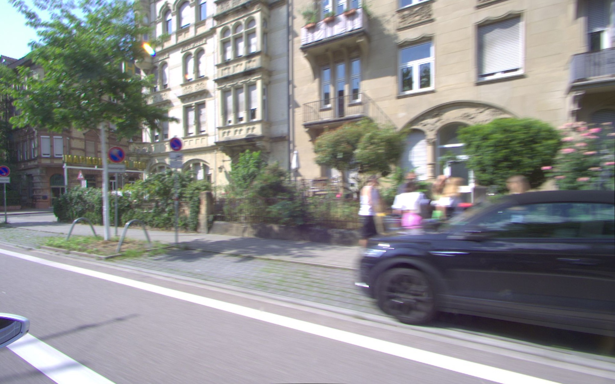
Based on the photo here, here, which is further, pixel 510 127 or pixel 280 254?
pixel 510 127

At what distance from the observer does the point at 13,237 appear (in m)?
12.2

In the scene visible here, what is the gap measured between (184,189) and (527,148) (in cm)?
1188

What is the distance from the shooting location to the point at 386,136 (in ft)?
29.0

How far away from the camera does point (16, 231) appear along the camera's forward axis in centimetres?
1427

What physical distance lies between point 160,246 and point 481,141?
970 centimetres

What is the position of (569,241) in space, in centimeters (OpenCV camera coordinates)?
(253, 40, 304)

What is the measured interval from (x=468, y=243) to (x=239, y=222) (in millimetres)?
9158

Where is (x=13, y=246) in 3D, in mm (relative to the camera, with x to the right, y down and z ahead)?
(-9513, 1513, 10164)

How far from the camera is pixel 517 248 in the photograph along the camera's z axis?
10.4 feet

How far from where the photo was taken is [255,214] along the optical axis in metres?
11.0

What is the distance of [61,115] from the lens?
7.90 m

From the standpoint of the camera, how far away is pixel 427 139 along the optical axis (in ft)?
44.1

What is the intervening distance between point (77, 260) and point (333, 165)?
7.26 meters

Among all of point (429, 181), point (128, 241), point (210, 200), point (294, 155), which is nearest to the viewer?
point (128, 241)

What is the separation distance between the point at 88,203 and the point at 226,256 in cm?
1352

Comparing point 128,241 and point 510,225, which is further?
point 128,241

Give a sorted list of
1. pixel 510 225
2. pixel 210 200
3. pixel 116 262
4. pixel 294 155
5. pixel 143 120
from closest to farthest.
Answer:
pixel 510 225
pixel 116 262
pixel 143 120
pixel 210 200
pixel 294 155

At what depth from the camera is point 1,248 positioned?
383 inches

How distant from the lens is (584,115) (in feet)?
35.1

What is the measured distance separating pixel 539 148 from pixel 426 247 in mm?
7073

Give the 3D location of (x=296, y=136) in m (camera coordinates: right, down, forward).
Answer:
(-0.59, -3.15, 16.85)

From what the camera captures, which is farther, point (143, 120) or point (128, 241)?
point (143, 120)
